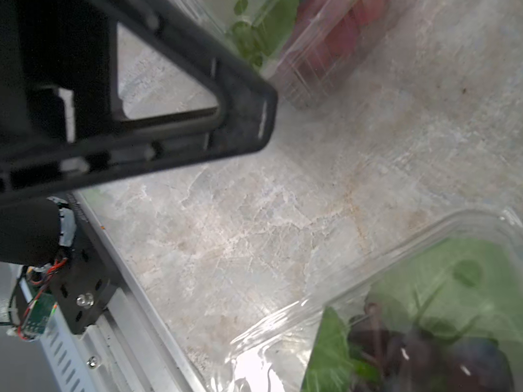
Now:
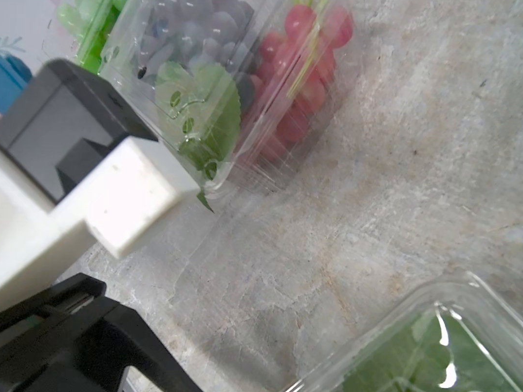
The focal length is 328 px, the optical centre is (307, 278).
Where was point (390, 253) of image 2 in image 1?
[418, 190]
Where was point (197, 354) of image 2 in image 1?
[207, 258]
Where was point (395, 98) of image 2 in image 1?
[455, 27]
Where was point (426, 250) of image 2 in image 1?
[454, 193]
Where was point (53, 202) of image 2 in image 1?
moved
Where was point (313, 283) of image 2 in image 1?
[335, 207]
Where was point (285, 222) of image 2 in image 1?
[315, 140]
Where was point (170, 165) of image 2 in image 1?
moved
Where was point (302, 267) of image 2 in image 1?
[326, 189]
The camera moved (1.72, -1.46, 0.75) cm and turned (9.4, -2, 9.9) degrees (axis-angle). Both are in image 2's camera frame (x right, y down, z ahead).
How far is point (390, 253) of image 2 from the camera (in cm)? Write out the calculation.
Match in image 1: (418, 190)
Lens distortion: small, but non-square pixels can throw off triangulation
Estimated depth ≈ 19.2 cm
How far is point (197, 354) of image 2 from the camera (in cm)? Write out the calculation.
Match in image 1: (207, 258)
Lens distortion: small, but non-square pixels can throw off triangulation
Estimated depth ≈ 25.5 cm
